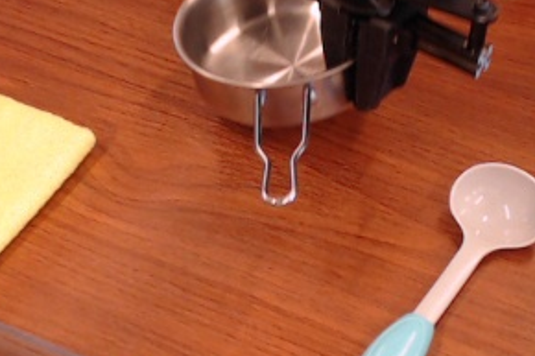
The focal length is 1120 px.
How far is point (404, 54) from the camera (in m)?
0.445
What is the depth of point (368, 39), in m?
0.441
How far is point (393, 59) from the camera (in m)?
0.440
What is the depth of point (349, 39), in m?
0.458
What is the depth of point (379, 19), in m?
0.433
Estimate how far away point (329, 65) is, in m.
0.465
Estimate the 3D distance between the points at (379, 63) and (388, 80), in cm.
0.9
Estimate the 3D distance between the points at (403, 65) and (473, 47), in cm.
5.1
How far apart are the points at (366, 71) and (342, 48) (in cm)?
1.4
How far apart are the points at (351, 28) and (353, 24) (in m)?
0.002
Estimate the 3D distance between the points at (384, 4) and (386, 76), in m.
0.028
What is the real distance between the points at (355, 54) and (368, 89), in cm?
1.9
